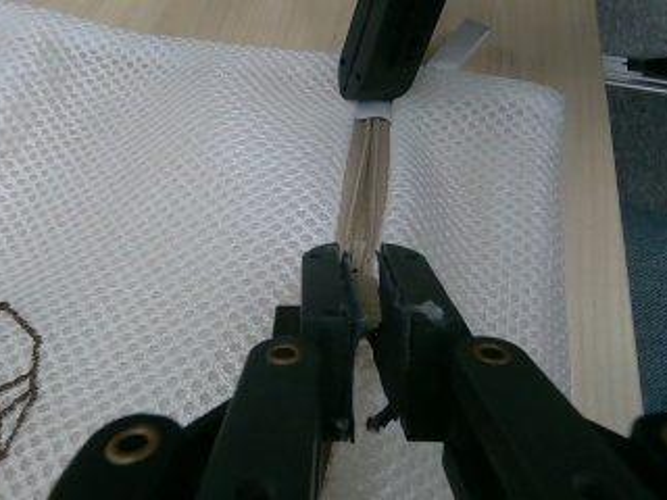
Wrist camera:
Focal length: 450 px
Estimate depth: pixel (44,280). (Unit: inches) Leave out the unit.

5.2

Is pixel (132,344) or the zipper located at (365,178) the nearer one?

pixel (132,344)

Which is nearer in depth, pixel (470,438) or pixel (503,105)?

pixel (470,438)

Where along the depth axis is pixel (305,44), counting from the camera, in inches? Leave out the unit.

7.4

Depth estimate for pixel (593,180), please. (Unit: inches) Leave out the unit.

6.4

